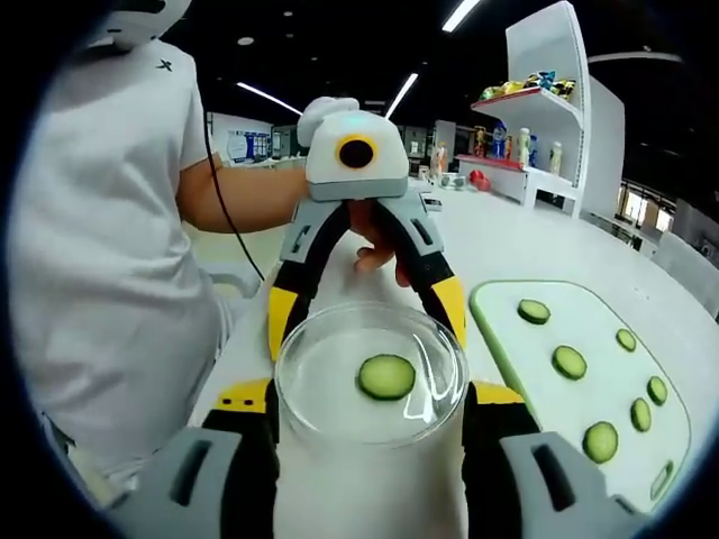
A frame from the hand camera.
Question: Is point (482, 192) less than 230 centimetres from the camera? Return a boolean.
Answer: True

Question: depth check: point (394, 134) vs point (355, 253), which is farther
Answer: Point (355, 253)

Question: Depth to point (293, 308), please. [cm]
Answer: 13.9 centimetres

